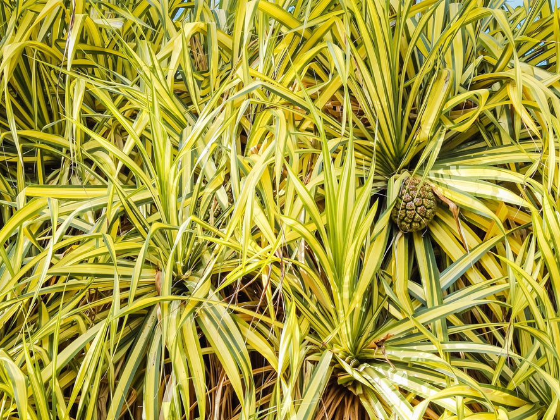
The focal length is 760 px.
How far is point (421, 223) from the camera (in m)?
2.533
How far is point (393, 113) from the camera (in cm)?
256.4
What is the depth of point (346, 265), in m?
2.199
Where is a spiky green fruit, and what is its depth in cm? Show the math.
Location: (414, 205)
Endpoints: (408, 232), (419, 179)
Apparent span = √((419 − 408)² + (232 − 179)²) = 54 px
Physical span ≈ 18.0 cm
Depth = focal length × physical span ÷ apparent span = 760 × 18.0 ÷ 54 = 253.3 cm
